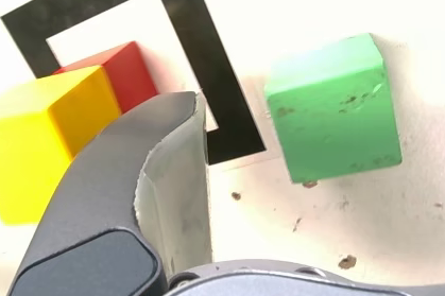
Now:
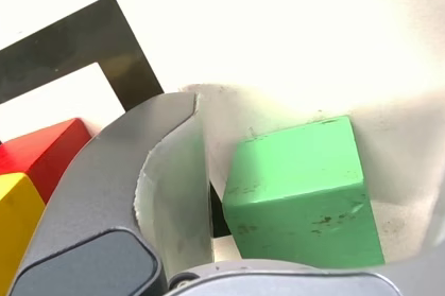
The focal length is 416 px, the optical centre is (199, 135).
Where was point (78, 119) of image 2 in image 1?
[133, 42]
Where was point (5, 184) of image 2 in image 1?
[85, 71]
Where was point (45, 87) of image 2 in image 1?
[106, 13]
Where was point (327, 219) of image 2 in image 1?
[352, 98]
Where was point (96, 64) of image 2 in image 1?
out of view
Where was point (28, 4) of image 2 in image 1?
out of view
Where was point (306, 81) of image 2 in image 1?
[332, 4]
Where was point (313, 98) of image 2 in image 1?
[338, 19]
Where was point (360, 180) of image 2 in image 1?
[379, 65]
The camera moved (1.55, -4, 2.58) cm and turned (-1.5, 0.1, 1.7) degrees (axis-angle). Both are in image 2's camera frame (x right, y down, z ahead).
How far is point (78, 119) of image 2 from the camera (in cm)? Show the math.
Match in image 1: (133, 42)
Lens distortion: small
With the camera's turn undone = (133, 42) rotated by (1.5, -0.1, -1.7) degrees = (129, 32)
Disparity in y = 32 − 119 = -87 px
Pixels from centre = 32 − 135 = -103 px
Depth = (focal length × move down − pixels from centre × move ahead) / disparity = (416 × (-4) − (-103) × 2.58) / (-87) = (-1664 − (-265.74)) / (-87) = -1398.26 / (-87) = 16.1 cm
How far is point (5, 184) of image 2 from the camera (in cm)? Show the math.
Match in image 1: (85, 71)
Lens distortion: small
With the camera's turn undone = (85, 71) rotated by (1.5, -0.1, -1.7) degrees = (82, 63)
Disparity in y = 63 − 184 = -121 px
Pixels from centre = 63 − 135 = -72 px
Depth = (focal length × move down − pixels from centre × move ahead) / disparity = (416 × (-4) − (-72) × 2.58) / (-121) = (-1664 − (-185.76)) / (-121) = -1478.24 / (-121) = 12.2 cm
